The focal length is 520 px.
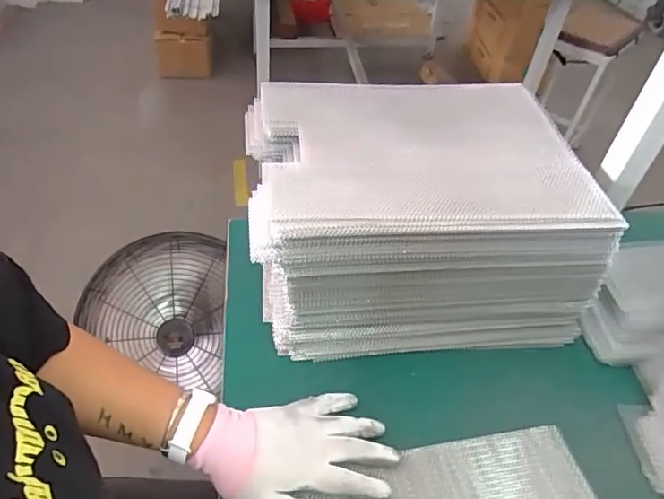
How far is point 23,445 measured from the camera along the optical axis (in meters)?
0.280

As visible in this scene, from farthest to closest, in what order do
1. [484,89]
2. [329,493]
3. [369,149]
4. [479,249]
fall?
1. [484,89]
2. [369,149]
3. [479,249]
4. [329,493]

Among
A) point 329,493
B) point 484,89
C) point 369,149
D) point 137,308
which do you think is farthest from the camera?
point 137,308

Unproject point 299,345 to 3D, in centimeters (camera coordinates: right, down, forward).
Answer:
(-3.6, 10.6, 56.8)

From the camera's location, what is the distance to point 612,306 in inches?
23.15

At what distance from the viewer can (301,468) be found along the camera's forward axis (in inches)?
18.19

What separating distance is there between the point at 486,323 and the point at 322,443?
0.233m

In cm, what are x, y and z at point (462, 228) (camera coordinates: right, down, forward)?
(12.0, -1.9, 48.8)

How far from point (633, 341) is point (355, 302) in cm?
31.0

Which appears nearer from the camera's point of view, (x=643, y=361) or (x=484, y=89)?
(x=643, y=361)

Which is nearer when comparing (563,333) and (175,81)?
(563,333)

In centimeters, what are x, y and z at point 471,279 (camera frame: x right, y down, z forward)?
(14.1, 3.0, 53.6)

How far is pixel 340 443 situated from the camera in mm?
481

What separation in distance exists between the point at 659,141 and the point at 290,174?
37.2 centimetres

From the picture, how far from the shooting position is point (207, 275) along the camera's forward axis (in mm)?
1123

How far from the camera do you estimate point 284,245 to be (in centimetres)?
47.5

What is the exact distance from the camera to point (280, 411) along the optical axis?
0.506m

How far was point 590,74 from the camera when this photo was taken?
187.5 centimetres

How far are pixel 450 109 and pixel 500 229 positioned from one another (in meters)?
0.190

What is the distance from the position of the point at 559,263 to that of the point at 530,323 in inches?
3.78

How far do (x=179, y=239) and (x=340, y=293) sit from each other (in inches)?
28.50

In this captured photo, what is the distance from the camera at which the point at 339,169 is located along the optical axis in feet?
1.757

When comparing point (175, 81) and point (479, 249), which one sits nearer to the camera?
point (479, 249)
